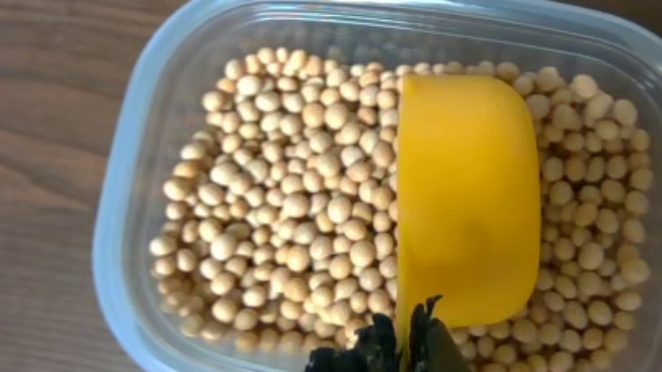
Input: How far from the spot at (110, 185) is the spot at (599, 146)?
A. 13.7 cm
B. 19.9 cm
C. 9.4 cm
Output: A
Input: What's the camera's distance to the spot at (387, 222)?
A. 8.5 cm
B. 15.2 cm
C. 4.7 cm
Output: B
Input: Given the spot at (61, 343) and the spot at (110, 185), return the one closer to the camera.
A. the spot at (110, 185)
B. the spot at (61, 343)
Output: A
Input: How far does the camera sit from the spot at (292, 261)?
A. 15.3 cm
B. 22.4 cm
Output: A
